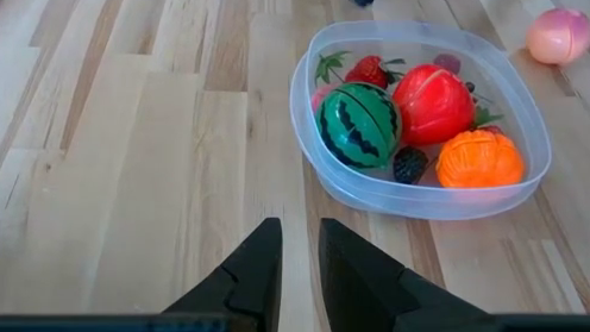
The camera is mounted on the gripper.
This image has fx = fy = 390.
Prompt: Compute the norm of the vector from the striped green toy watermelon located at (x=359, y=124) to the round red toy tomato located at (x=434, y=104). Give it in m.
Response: Approximately 0.060 m

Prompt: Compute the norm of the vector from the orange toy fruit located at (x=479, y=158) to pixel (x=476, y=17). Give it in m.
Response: Approximately 0.256 m

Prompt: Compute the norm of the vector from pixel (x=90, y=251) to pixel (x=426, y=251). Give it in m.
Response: Approximately 0.221 m

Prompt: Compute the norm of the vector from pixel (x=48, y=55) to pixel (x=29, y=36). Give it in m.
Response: Approximately 0.036 m

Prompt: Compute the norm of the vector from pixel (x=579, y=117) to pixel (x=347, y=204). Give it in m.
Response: Approximately 0.241 m

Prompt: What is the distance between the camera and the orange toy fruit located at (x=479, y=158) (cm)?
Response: Approximately 24.8 cm

